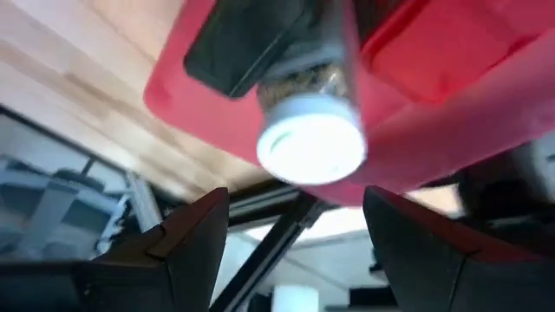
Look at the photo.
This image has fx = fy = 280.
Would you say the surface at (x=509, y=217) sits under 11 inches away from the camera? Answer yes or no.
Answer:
Yes
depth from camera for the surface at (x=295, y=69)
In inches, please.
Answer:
4.3 inches, roughly.
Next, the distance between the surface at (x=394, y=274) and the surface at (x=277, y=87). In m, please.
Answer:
My estimate is 0.081 meters.
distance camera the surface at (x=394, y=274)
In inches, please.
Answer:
The camera is 3.7 inches from the surface at (x=394, y=274).
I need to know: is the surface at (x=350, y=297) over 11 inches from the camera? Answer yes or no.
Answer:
Yes
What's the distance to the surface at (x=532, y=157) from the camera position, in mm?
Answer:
Roughly 176 millimeters.
